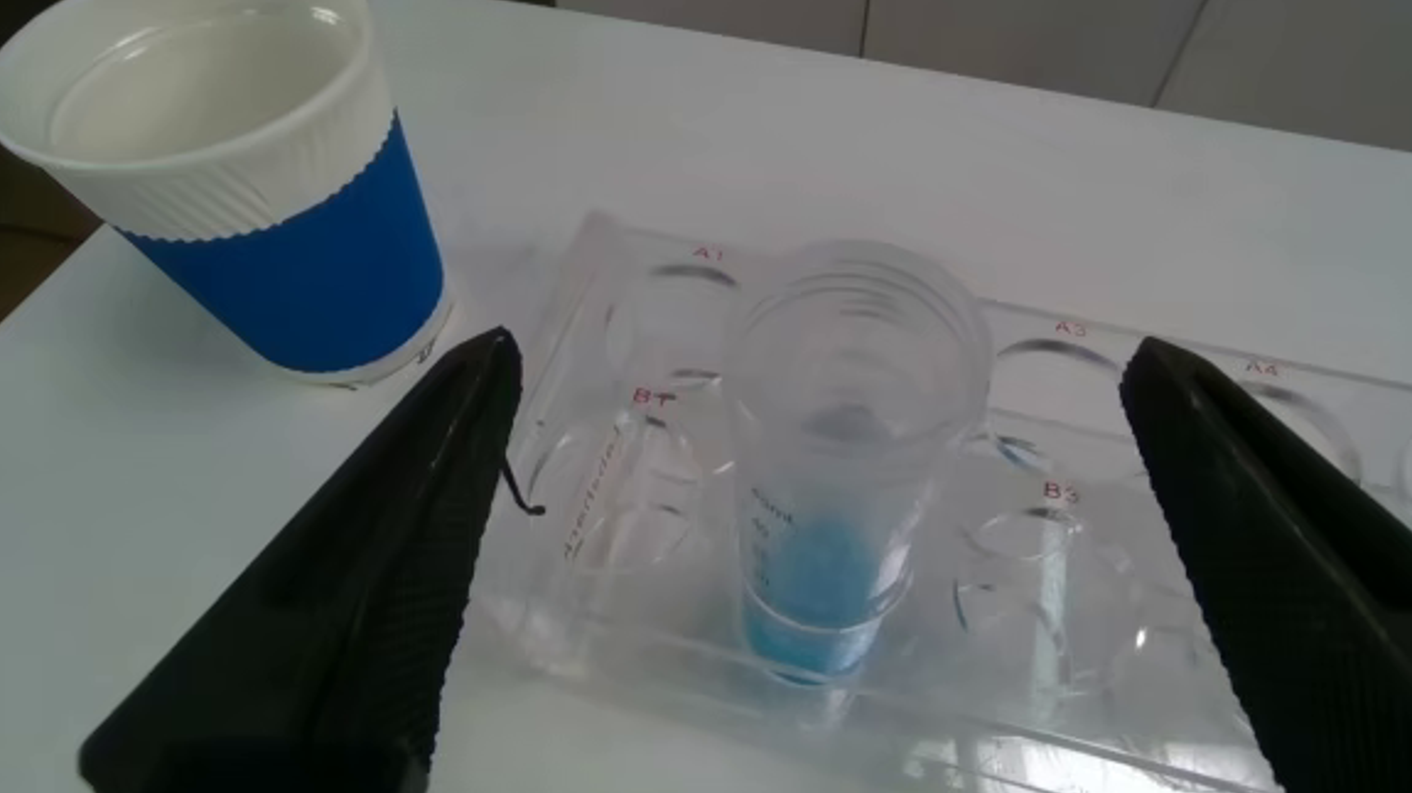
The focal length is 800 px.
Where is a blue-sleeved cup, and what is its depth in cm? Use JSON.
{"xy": [246, 158], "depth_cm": 15.4}
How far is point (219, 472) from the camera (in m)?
0.213
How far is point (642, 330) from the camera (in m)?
0.239
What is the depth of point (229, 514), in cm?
20.6
